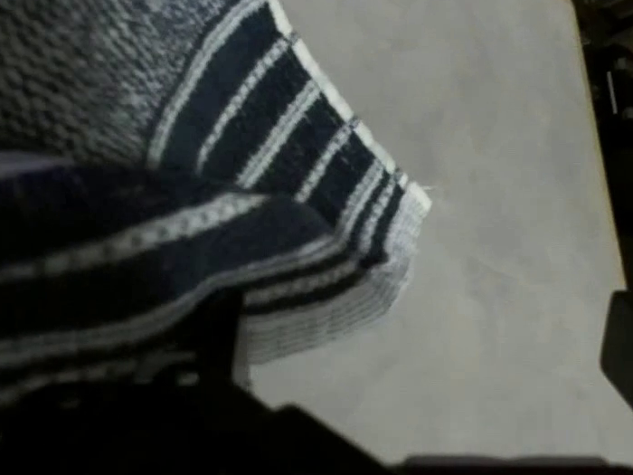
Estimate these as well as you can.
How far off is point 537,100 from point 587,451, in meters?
0.194 meters.
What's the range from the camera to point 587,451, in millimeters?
344 millimeters.
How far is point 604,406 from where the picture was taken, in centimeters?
36.5 centimeters.
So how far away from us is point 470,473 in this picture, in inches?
3.7 inches.
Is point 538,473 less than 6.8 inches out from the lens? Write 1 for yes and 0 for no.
1
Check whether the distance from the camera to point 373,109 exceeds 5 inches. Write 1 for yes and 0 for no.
1
